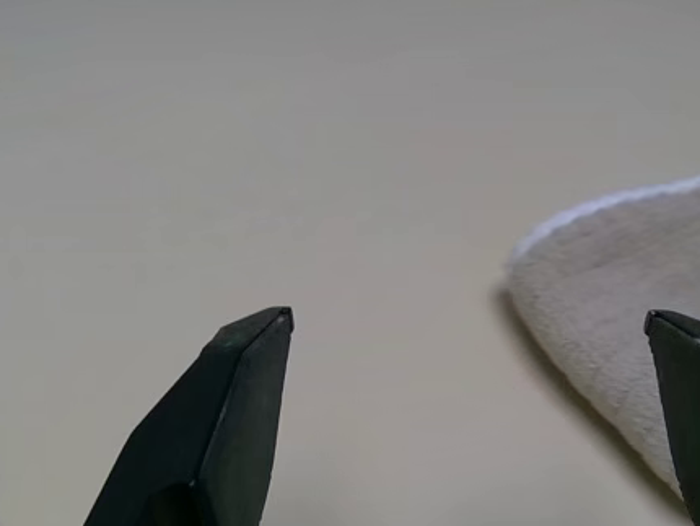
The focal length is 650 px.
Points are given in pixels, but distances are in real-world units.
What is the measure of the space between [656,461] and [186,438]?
18.1 cm

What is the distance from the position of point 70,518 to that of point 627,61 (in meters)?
0.482

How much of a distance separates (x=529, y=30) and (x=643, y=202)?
333 millimetres

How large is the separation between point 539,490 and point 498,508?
16 millimetres

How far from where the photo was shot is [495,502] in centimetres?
21.1

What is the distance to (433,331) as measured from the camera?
274mm

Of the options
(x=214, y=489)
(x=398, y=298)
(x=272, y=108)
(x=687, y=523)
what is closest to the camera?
(x=214, y=489)

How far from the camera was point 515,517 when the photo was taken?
0.676ft

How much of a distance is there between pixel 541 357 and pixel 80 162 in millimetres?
299

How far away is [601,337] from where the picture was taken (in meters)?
0.231

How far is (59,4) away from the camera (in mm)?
655

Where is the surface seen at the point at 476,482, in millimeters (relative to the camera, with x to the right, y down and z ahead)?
(43, 76, 217)

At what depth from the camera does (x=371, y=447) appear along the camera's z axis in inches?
9.12

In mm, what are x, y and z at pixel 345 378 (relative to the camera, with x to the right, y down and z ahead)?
(-1, 46, 257)

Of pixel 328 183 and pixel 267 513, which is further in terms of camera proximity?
pixel 328 183

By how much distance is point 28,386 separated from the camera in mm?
266

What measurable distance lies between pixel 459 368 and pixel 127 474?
194 mm

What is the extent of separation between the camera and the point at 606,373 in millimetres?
222

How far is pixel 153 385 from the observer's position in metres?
0.262

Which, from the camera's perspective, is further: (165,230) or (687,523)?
(165,230)

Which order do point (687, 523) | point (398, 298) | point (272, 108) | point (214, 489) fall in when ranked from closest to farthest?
point (214, 489), point (687, 523), point (398, 298), point (272, 108)

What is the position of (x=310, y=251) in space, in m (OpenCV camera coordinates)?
(-0.019, -0.005, 0.322)

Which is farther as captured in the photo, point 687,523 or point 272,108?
point 272,108
